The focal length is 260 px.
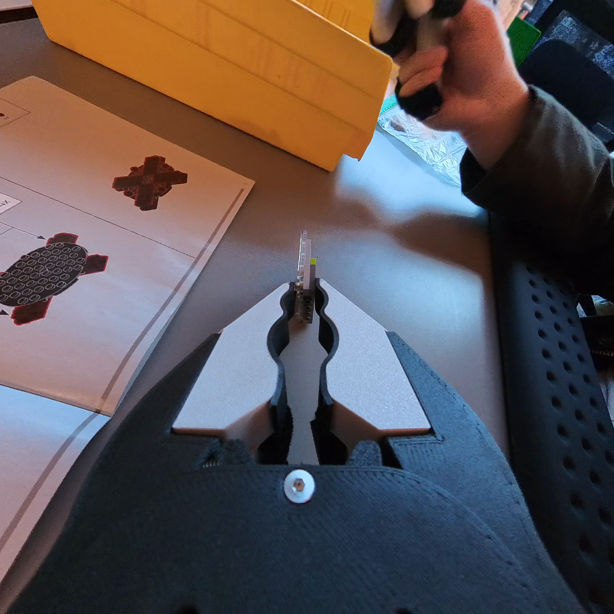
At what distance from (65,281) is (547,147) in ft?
1.44

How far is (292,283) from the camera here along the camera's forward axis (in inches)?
5.24

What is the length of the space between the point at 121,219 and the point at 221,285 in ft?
0.25

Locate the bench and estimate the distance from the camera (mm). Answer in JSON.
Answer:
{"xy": [382, 265], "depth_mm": 235}

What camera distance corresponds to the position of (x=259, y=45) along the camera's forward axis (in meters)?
0.19

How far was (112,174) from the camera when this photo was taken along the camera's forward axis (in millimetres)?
180

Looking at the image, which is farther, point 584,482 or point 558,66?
point 558,66

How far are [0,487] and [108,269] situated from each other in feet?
0.34

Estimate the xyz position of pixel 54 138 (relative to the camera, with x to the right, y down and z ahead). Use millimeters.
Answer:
(-173, -115, 176)

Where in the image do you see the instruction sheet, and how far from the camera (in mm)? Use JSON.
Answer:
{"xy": [99, 265], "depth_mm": 148}

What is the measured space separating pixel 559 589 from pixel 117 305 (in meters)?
0.18

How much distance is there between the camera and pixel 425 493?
1.93 inches

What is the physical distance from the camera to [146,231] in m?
0.17

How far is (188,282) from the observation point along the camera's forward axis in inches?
6.39

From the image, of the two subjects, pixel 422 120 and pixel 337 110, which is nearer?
pixel 337 110

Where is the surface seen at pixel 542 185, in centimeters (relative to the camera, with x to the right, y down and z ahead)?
(26.6, -13.7, 29.1)

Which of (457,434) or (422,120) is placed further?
(422,120)

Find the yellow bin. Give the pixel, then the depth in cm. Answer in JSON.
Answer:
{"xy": [232, 66], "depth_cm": 20.6}

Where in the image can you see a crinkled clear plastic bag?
(422, 139)

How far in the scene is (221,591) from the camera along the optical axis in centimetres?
3.9

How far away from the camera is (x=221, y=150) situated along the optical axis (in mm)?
230
